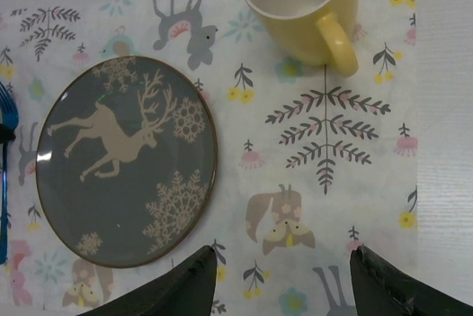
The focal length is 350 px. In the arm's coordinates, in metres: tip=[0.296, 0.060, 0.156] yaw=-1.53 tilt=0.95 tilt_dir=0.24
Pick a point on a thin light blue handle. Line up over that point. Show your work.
Thin light blue handle: pixel (2, 253)
Where the gripper would land: (336, 239)
Gap right in the image ≈ -0.386 m
Gap up in the image ≈ -0.016 m
Image right, in the arm's axes = (cos(yaw), sin(yaw)) = (cos(-1.53), sin(-1.53)) = (0.041, -0.999)
Image up, in the arm's axes = (-sin(yaw), cos(yaw)) = (0.999, 0.041)
Move = gap right * image right + gap up * image up = -0.386 * (0.041, -0.999) + (-0.016) * (0.999, 0.041) = (-0.032, 0.385) m
Goal = tip + move = (0.296, 0.060) + (-0.032, 0.385) = (0.264, 0.445) m
Distance to move = sqrt((-0.032)^2 + 0.385^2) = 0.386 m
Lined up before the move (within 0.02 m)? 0.386 >= 0.02, so no
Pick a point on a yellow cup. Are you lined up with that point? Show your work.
Yellow cup: pixel (307, 14)
Where the gripper would land: (336, 239)
Gap right in the image ≈ -0.002 m
Gap up in the image ≈ 0.147 m
Image right, in the arm's axes = (cos(yaw), sin(yaw)) = (cos(-1.53), sin(-1.53)) = (0.041, -0.999)
Image up, in the arm's axes = (-sin(yaw), cos(yaw)) = (0.999, 0.041)
Move = gap right * image right + gap up * image up = -0.002 * (0.041, -0.999) + 0.147 * (0.999, 0.041) = (0.147, 0.008) m
Goal = tip + move = (0.296, 0.060) + (0.147, 0.008) = (0.443, 0.068) m
Distance to move = sqrt(0.147^2 + 0.008^2) = 0.147 m
Lined up (within 0.02 m)? 0.147 >= 0.02, so no
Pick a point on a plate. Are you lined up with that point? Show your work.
Plate: pixel (126, 164)
Where the gripper would land: (336, 239)
Gap right in the image ≈ -0.214 m
Gap up in the image ≈ 0.077 m
Image right, in the arm's axes = (cos(yaw), sin(yaw)) = (cos(-1.53), sin(-1.53)) = (0.041, -0.999)
Image up, in the arm's axes = (-sin(yaw), cos(yaw)) = (0.999, 0.041)
Move = gap right * image right + gap up * image up = -0.214 * (0.041, -0.999) + 0.077 * (0.999, 0.041) = (0.068, 0.217) m
Goal = tip + move = (0.296, 0.060) + (0.068, 0.217) = (0.364, 0.277) m
Distance to move = sqrt(0.068^2 + 0.217^2) = 0.227 m
Lined up (within 0.02 m)? 0.227 >= 0.02, so no
